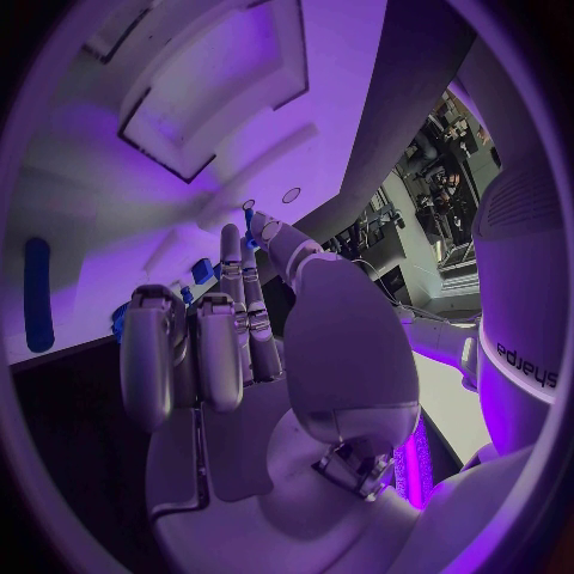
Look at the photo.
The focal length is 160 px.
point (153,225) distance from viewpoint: 8.8 centimetres.
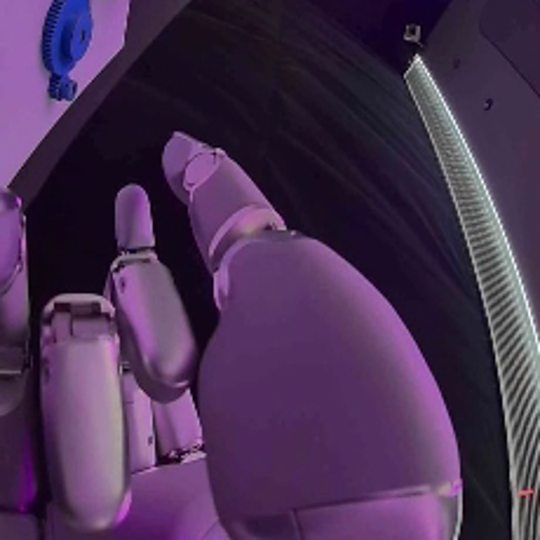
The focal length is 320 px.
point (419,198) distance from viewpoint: 169.0 centimetres.
